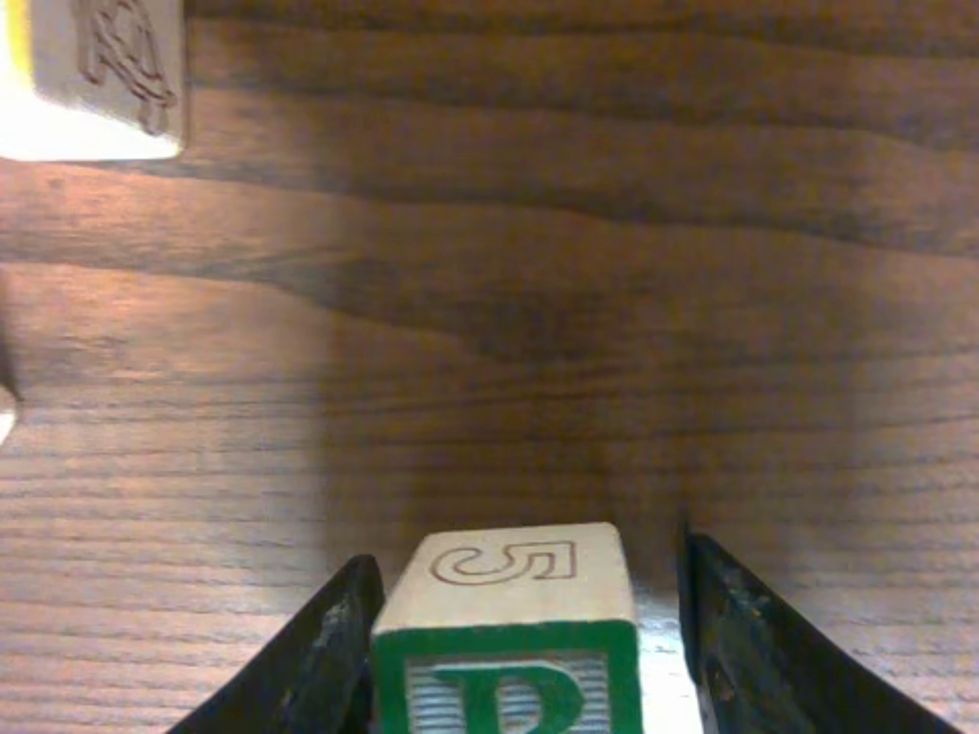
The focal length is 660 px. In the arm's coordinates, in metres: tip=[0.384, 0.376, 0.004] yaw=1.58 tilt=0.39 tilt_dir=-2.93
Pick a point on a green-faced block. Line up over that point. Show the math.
Green-faced block: at (506, 582)
Where the gripper would land: (514, 607)
Offset right in the picture ≈ 0.000 m
Offset up in the picture ≈ 0.008 m
Picture right, in the arm's axes = (cos(yaw), sin(yaw)) = (cos(1.58), sin(1.58)) = (-0.009, 1.000)
Picture up, in the arm's axes = (-sin(yaw), cos(yaw)) = (-1.000, -0.009)
Move = offset right * picture right + offset up * picture up = 0.000 * (-0.009, 1.000) + 0.008 * (-1.000, -0.009) = (-0.008, 0.000) m
New position = tip + move = (0.384, 0.376) + (-0.008, 0.000) = (0.376, 0.376) m
Length of the move = sqrt((-0.008)^2 + 0.000^2) = 0.008 m
Lined up already (within 0.02 m)? 0.008 < 0.02, so yes
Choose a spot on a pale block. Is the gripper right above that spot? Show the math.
Pale block: at (35, 74)
Where the gripper would land: (514, 607)
Offset right in the picture ≈ -0.051 m
Offset up in the picture ≈ 0.067 m
Picture right, in the arm's axes = (cos(yaw), sin(yaw)) = (cos(1.58), sin(1.58)) = (-0.009, 1.000)
Picture up, in the arm's axes = (-sin(yaw), cos(yaw)) = (-1.000, -0.009)
Move = offset right * picture right + offset up * picture up = -0.051 * (-0.009, 1.000) + 0.067 * (-1.000, -0.009) = (-0.067, -0.052) m
New position = tip + move = (0.384, 0.376) + (-0.067, -0.052) = (0.317, 0.324) m
Length of the move = sqrt((-0.067)^2 + (-0.052)^2) = 0.085 m
Lined up (within 0.02 m)? 0.085 >= 0.02, so no
